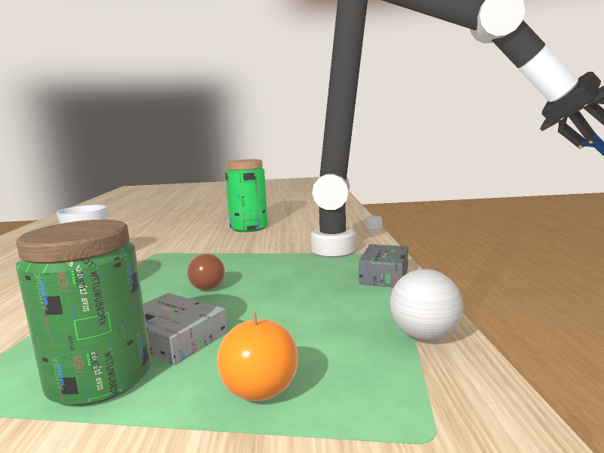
- What's the depth to the box at 181,326 in millimetres?
- That's 391 mm.
- Work out how far the jar at 84,309 is from the camera's viewpoint. In millimetres, please.
- I'd estimate 307 mm.
- Relative to the camera, is the ball at 426,304 nearer than the surface at 328,247?
- yes
- Compute the depth of the surface at 414,274 in camera coordinates. In millimetres, please.
- About 393 mm from the camera.
- How far off is the surface at 94,227 from whoever took this picture in millimetres?
- Roughly 338 mm.
